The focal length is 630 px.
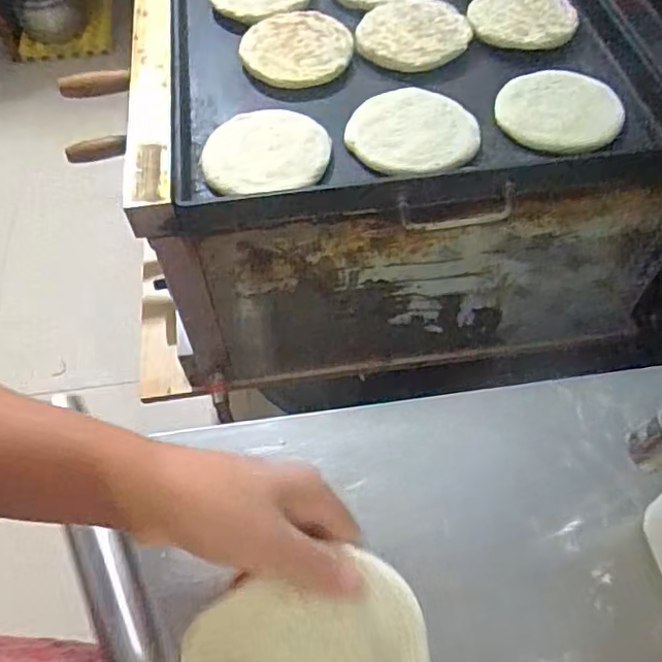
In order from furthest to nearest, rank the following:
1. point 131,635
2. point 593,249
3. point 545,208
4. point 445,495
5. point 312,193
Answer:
point 593,249 > point 545,208 > point 312,193 > point 445,495 > point 131,635

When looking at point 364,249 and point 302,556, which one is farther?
point 364,249

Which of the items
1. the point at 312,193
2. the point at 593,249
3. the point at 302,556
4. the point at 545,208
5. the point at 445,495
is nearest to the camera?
the point at 302,556

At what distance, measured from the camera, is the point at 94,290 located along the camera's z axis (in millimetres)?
2350

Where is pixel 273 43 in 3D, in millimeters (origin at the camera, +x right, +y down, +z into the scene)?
(-65, -324, 706)

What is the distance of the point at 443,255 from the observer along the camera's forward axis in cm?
66.2

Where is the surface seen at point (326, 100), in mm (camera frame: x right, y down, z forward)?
(-5, -249, 676)

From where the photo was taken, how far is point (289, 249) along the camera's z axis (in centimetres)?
62.0

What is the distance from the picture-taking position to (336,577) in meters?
0.307

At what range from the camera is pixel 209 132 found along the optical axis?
0.652 meters

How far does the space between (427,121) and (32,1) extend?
1703 millimetres

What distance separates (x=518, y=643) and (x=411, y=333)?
43.3 centimetres

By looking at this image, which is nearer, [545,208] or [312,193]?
[312,193]

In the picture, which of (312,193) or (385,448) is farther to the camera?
(312,193)

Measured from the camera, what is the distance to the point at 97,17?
1.837 metres

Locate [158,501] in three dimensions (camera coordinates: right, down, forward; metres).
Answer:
(-0.079, 0.078, 0.286)

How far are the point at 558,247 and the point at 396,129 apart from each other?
223 mm

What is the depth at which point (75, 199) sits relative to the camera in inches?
87.66

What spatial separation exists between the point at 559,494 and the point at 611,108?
1.330 ft

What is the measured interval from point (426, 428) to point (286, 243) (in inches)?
9.42

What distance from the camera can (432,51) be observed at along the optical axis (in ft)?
2.321

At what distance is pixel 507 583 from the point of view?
0.421 metres

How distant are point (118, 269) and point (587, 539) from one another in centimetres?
214.1
